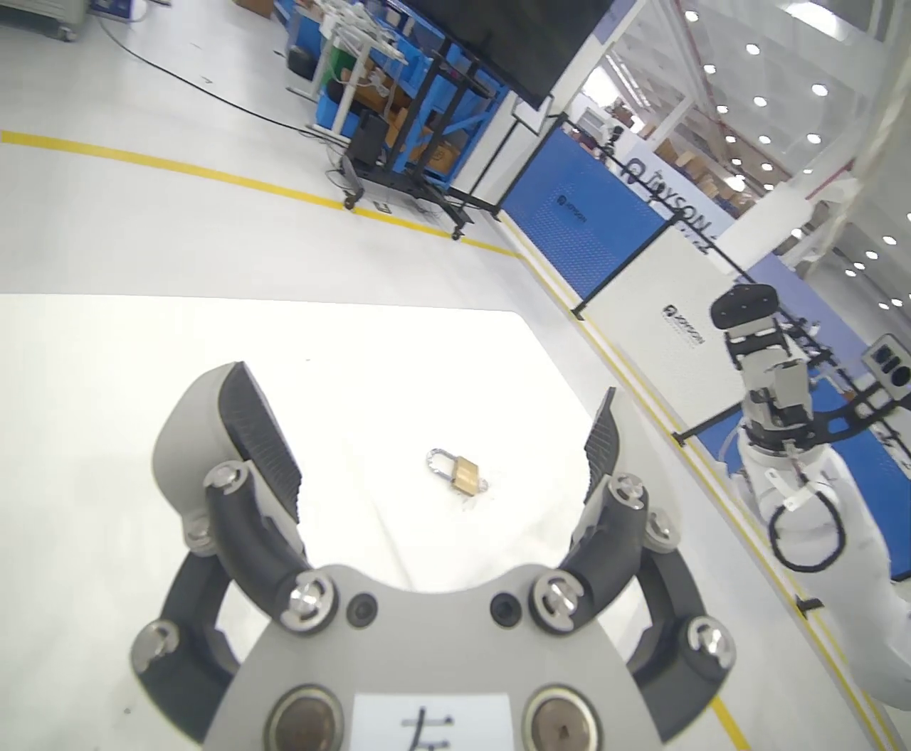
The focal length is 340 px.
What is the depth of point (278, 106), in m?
2.491
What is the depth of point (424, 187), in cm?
261.6
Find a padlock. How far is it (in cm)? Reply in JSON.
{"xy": [466, 481], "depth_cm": 43.9}
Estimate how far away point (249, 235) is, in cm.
152.4
